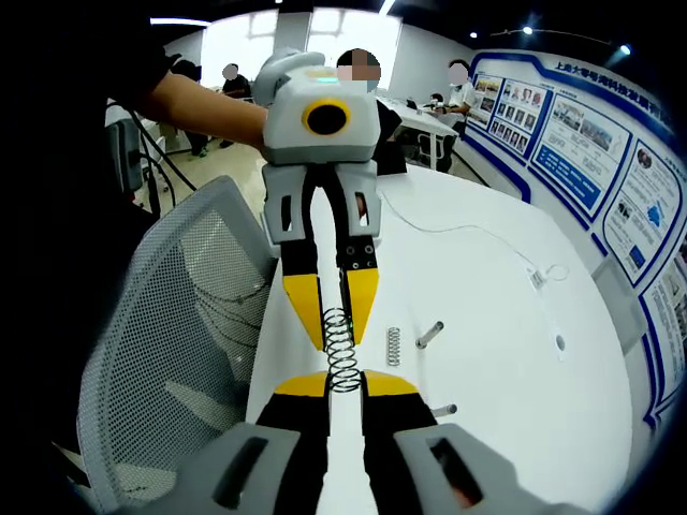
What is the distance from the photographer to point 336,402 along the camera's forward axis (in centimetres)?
22.9

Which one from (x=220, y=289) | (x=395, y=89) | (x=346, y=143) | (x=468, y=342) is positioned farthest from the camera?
(x=395, y=89)

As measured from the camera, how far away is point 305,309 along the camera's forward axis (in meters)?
0.134

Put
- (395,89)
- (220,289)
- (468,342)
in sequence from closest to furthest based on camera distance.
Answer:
(220,289)
(468,342)
(395,89)

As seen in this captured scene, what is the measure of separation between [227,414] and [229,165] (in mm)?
2748

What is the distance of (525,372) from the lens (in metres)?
0.268

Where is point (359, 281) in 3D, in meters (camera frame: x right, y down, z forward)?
(0.007, 0.010, 0.140)

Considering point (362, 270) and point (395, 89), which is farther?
point (395, 89)

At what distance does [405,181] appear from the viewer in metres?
0.638

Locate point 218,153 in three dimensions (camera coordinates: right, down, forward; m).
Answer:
(-1.782, -1.545, 2.487)

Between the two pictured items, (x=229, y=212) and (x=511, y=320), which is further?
(x=511, y=320)

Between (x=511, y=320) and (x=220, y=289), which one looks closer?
(x=220, y=289)

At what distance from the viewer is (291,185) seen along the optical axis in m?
0.145

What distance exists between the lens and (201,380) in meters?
0.214

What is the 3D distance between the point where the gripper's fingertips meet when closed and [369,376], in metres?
0.023

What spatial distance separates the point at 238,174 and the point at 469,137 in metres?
3.792

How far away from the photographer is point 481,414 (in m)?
0.224

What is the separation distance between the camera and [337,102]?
101 mm

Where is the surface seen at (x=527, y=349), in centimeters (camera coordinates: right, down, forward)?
(33.4, 15.5, 30.0)

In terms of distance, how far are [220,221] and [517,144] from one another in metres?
3.384

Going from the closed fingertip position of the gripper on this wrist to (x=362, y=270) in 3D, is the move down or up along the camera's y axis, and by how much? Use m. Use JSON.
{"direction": "up", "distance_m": 0.058}

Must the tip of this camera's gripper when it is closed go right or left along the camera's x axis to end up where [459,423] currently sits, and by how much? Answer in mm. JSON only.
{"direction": "right", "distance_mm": 144}

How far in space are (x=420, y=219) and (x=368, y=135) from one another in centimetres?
40.9

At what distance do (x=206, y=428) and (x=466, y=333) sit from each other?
0.400 m

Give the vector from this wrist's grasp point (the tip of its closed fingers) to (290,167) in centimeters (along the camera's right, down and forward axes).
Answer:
(-4.4, -13.1, 2.1)

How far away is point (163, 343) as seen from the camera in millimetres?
177

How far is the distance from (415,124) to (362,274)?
2171mm
